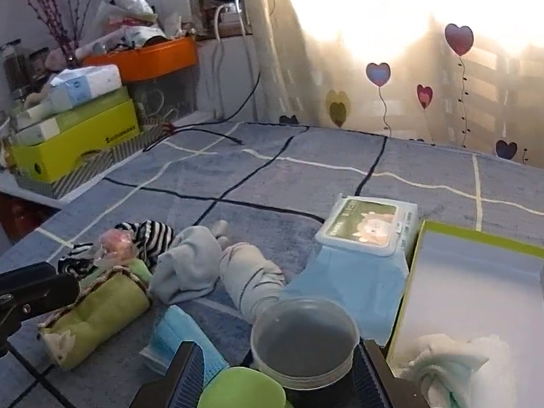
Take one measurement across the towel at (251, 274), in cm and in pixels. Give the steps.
True size ≈ 4.4 cm
Edges: (230, 295), (267, 260)
Size in pixels = sqrt((267 - 230)^2 + (295 - 260)^2) = 51 px
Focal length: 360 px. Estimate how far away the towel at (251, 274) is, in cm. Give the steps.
Depth = focal length * true size / size in pixels = 360 * 4.4 / 51 = 31.1 cm
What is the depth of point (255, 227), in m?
0.42
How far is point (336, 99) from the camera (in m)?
0.65
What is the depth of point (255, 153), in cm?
59.7
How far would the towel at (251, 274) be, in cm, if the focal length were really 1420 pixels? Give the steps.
Depth = focal length * true size / size in pixels = 1420 * 4.4 / 51 = 122.5 cm
